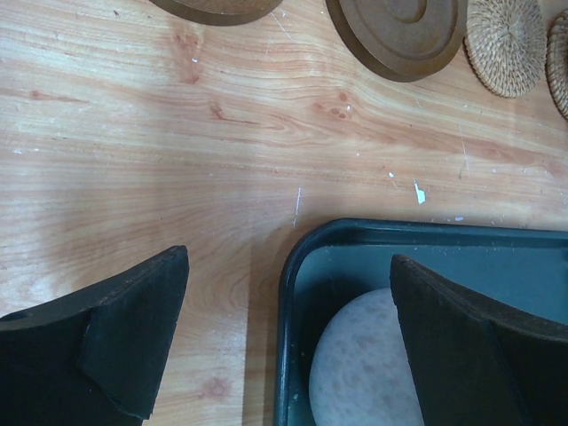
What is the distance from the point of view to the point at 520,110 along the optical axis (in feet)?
0.923

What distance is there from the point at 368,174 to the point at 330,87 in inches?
2.25

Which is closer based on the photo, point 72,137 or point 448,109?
point 72,137

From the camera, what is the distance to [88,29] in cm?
15.1

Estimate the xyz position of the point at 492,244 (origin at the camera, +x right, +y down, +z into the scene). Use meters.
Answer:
(0.155, 0.022, 0.262)

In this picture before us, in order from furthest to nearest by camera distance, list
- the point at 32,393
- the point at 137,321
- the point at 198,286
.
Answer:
the point at 198,286 > the point at 137,321 > the point at 32,393

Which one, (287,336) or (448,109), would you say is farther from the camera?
(448,109)

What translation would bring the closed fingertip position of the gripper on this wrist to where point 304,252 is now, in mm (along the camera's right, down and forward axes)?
(8, -1, 21)

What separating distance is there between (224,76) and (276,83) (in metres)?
0.029

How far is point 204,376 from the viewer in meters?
0.174

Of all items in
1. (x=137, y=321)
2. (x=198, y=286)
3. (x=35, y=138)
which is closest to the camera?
(x=137, y=321)

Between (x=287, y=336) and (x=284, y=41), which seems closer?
(x=287, y=336)

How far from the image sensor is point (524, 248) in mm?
284

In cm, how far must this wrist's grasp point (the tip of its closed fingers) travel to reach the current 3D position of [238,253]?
4.1

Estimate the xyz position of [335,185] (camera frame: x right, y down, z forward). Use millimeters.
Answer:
(28, -18, 206)

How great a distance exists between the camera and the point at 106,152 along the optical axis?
154 mm

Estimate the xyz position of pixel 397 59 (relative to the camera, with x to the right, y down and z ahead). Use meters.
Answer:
(0.066, -0.096, 0.212)

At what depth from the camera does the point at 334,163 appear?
0.205 m

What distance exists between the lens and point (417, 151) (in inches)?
9.19

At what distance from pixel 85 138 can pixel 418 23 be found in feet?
0.680

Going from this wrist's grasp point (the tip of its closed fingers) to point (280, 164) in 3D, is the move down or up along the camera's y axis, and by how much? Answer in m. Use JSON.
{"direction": "up", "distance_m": 0.047}

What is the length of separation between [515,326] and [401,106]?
7.22 inches

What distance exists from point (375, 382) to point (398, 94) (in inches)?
6.91

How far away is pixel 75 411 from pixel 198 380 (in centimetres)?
10.3

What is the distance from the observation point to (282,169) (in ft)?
0.628

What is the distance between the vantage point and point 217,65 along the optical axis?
175 millimetres

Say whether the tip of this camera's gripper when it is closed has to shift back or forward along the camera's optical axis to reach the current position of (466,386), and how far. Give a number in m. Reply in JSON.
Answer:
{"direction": "back", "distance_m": 0.065}
